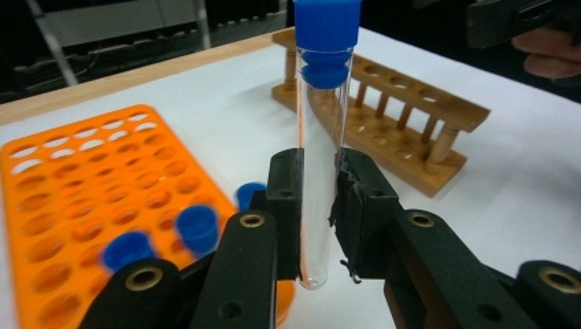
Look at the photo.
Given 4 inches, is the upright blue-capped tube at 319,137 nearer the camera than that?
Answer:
Yes.
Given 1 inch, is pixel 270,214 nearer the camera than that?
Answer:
No.
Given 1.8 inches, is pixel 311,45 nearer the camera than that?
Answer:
No.
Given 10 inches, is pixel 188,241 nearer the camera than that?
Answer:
Yes.
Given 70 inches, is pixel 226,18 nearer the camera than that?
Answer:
No.
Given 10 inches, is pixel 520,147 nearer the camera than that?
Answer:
No.
